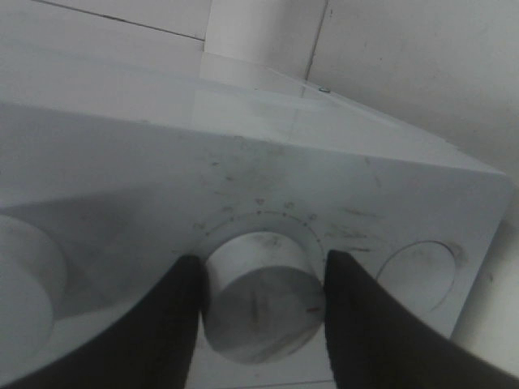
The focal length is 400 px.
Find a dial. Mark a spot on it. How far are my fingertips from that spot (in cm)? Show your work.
Where the fingertips would meet: pixel (260, 283), depth ≈ 12.0 cm
Dial: pixel (261, 296), depth ≈ 10.8 cm
Forward = object depth - fingertip depth = 10.8 - 12.0 = -1.2 cm
Right of the fingertips ≈ 0.0 cm
Down from the fingertips ≈ 0.0 cm
Straight-line distance = sqrt(forward^2 + right^2 + down^2) = sqrt((-1.2)^2 + 0.0^2 + 0.0^2) = 1.2 cm
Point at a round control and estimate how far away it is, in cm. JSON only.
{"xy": [24, 276], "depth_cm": 9.7}
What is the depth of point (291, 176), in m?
0.121
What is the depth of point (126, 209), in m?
0.108
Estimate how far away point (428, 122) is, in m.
0.234
